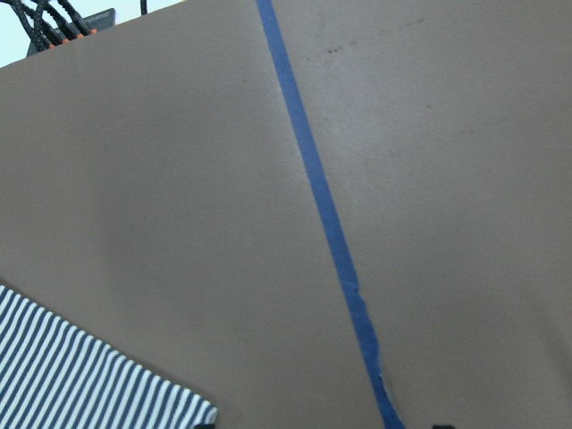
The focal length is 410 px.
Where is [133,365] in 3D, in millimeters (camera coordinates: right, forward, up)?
(-87, 235, -87)

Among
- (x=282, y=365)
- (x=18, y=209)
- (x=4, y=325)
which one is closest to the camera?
(x=282, y=365)

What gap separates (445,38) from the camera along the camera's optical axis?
258 millimetres

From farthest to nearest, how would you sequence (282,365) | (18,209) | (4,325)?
(18,209)
(4,325)
(282,365)

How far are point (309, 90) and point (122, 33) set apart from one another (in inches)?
5.76

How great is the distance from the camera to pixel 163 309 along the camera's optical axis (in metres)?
0.243

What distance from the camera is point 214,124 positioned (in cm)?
26.8

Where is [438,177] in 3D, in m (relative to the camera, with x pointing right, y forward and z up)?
(0.087, 0.237, 0.021)

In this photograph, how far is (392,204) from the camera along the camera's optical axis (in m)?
0.238

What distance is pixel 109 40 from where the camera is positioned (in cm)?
29.8

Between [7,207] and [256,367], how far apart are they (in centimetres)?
19.9

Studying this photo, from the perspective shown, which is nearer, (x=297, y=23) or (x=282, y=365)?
(x=282, y=365)

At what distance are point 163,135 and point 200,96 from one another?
0.036 meters

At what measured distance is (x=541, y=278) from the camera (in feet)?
0.709

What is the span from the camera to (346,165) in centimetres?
24.8

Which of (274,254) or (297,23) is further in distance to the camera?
(297,23)

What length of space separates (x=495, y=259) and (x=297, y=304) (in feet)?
0.361

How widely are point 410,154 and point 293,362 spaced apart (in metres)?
0.136

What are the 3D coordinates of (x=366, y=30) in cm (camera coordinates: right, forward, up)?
(5.2, 26.8, 11.8)

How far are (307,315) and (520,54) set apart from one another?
201 millimetres

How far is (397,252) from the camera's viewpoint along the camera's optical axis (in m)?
0.231

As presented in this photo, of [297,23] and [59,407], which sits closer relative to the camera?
[59,407]

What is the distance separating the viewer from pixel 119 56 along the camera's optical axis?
293mm
